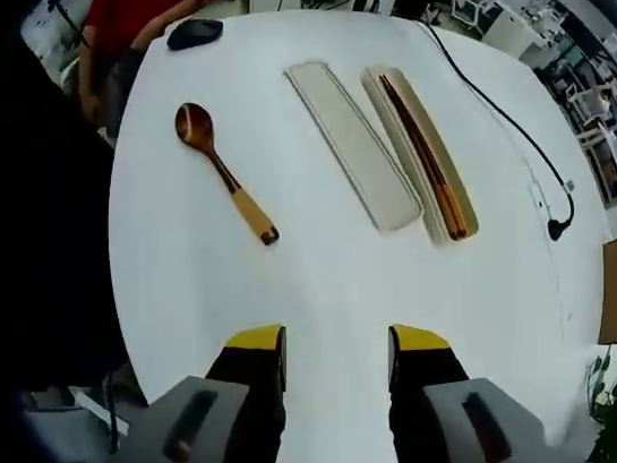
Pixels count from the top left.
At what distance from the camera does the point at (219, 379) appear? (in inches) Approximately 3 inches.
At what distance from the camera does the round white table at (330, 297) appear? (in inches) Approximately 8 inches.
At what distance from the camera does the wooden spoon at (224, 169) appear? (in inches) Approximately 8 inches.
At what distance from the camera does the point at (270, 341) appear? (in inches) Approximately 4 inches.
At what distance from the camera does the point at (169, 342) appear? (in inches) Approximately 7 inches.
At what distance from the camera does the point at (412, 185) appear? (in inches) Approximately 9 inches.
